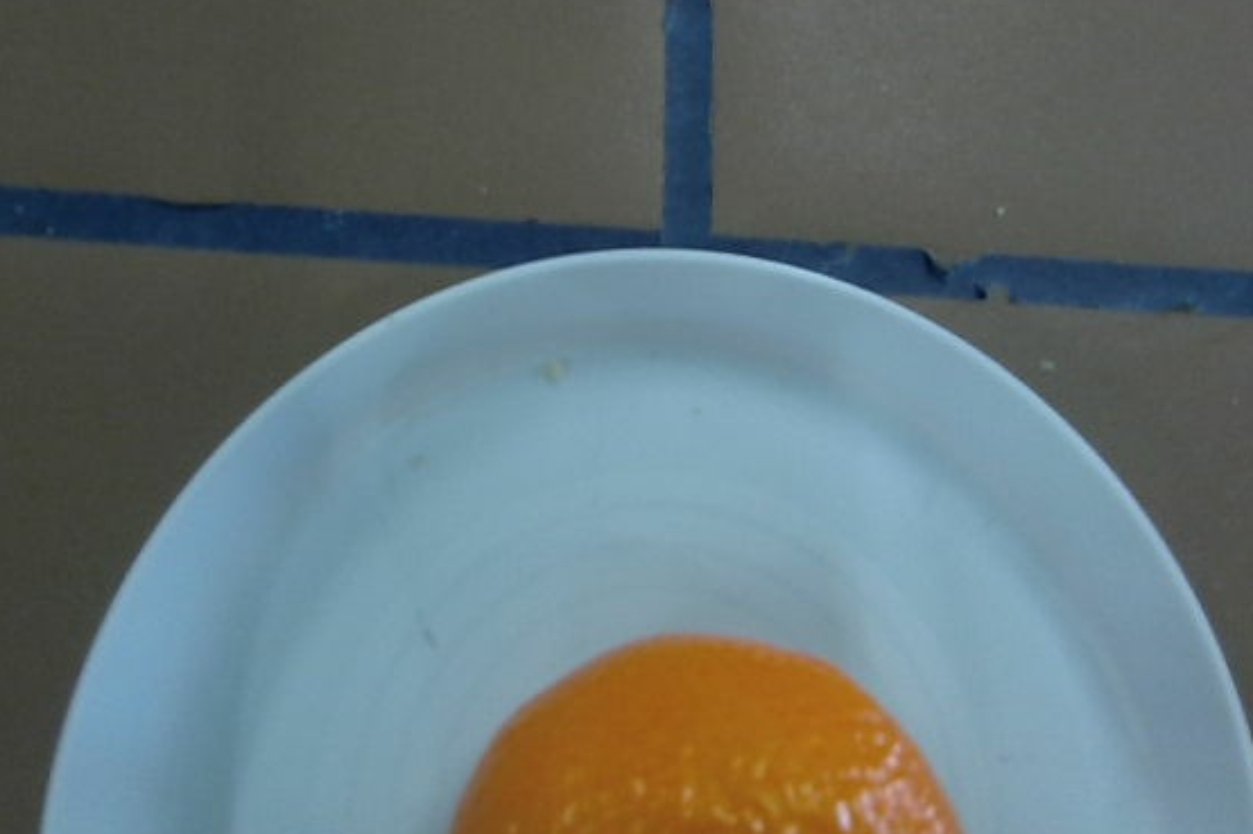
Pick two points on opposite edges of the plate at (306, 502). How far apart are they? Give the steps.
Physical size ≈ 16.7 cm
Edges: (148, 544), (1163, 544)
Size in the image = 1163 − 148 = 1015 px
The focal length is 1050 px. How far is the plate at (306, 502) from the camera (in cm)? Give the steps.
Depth = focal length × physical size ÷ size in the image = 1050 × 16.7 ÷ 1015 = 17.3 cm
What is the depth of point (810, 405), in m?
0.19
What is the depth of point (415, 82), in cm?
21.0
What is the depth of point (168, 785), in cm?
16.9
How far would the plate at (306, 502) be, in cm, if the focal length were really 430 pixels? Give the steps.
Depth = focal length × physical size ÷ size in the image = 430 × 16.7 ÷ 1015 = 7.1 cm
